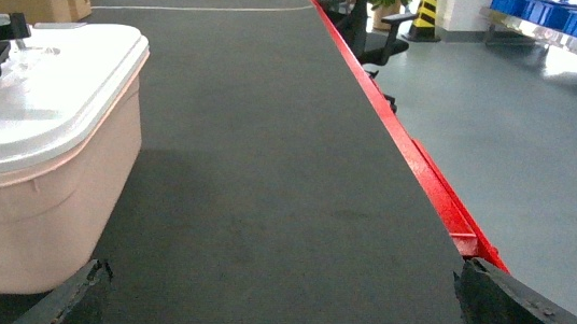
Question for the scene: gripper goes 600 millimetres ahead in its facing direction — is the red strip at 473,244 still beyond it?
a: Yes b: No
Answer:
b: No
Relative to the gripper, how far over to the left or right is the white lid?
a: 166 millimetres to the right b: 166 millimetres to the left
Answer:
b: 166 millimetres to the left
The white lid — how far ahead of the fingertips along the approach axis?
a: 274 millimetres b: 194 millimetres
Answer:
b: 194 millimetres
Is the target, the red strip at 473,244, left or right of where the fingers are?
a: left b: right
Answer:
b: right
